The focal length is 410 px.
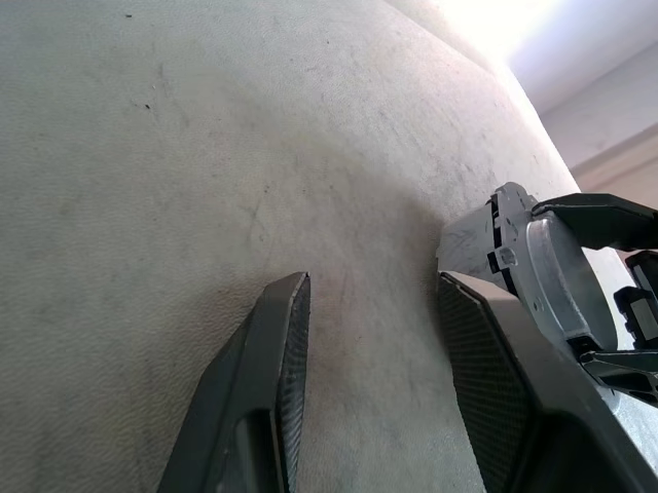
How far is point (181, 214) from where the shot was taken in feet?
0.32

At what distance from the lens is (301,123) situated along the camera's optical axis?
0.15 m

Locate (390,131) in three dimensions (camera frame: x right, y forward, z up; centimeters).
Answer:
(3.3, 20.7, 6.1)

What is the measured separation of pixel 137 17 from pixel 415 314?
0.13 m

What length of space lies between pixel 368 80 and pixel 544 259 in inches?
5.36

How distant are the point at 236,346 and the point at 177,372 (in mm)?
12

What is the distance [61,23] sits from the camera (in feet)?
0.34

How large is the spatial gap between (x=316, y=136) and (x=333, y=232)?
52 mm

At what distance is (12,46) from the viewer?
0.09m

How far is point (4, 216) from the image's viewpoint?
0.07 m

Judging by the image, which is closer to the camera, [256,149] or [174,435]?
[174,435]

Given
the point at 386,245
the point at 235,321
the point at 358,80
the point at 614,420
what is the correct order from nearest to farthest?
the point at 614,420 < the point at 235,321 < the point at 386,245 < the point at 358,80

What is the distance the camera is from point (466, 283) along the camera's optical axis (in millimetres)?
94

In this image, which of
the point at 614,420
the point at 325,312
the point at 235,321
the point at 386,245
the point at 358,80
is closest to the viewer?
the point at 614,420

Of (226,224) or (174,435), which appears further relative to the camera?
(226,224)

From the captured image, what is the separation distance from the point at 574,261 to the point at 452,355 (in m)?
0.09

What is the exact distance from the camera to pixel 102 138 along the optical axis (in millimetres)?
94

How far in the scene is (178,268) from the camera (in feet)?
0.29

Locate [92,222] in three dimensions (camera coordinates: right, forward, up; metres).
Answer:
(-0.048, 0.082, 0.006)

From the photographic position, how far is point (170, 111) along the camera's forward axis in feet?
0.37

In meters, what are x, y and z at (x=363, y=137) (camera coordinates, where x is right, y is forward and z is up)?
(0.017, 0.184, 0.052)

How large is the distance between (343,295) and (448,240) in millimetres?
62

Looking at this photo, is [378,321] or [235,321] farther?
[378,321]
